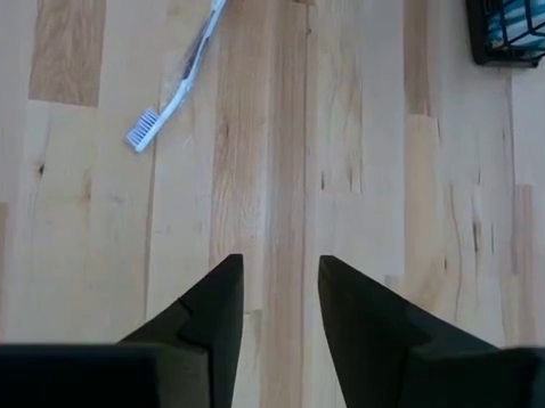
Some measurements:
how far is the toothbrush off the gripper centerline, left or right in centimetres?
8.2 cm to the left, more or less.

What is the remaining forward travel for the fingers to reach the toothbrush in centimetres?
Roughly 17.7 cm ahead of the tips.

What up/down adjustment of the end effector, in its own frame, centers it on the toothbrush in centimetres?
1.6 cm up in the tool frame.

